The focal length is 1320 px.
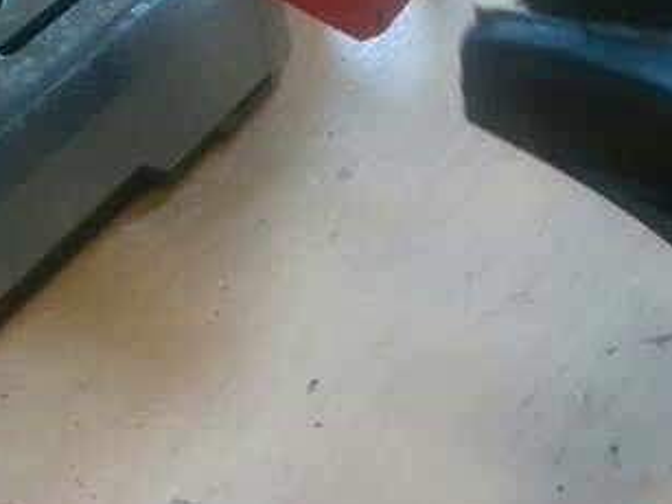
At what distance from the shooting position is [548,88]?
0.224 meters

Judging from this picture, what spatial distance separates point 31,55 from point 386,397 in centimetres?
13.2

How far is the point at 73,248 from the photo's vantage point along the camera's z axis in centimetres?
39.0

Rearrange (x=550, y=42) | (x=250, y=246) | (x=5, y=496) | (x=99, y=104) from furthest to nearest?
(x=250, y=246), (x=99, y=104), (x=5, y=496), (x=550, y=42)

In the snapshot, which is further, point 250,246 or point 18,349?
point 250,246

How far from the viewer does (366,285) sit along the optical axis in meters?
0.393

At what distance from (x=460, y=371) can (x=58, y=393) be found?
0.367 feet

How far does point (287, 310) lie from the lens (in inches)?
15.10

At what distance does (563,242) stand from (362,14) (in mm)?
186

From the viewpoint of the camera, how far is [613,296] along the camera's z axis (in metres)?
0.401

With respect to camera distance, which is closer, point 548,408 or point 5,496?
point 5,496

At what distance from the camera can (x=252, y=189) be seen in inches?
16.35

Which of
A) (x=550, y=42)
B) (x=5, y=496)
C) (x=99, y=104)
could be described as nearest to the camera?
(x=550, y=42)

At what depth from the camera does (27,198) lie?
343 mm

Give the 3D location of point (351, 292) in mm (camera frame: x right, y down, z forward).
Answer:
(5, 12, 391)

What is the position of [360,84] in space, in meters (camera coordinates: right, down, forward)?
(0.008, -0.056, 0.455)

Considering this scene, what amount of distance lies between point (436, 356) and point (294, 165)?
0.278ft

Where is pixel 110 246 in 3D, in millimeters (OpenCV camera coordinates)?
(-66, -1, 393)

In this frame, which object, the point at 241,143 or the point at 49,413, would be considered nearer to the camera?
the point at 49,413

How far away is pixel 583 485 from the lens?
1.157 ft

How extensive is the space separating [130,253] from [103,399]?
5.4 cm

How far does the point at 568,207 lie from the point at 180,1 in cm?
13.7

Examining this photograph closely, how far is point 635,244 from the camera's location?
0.417 meters
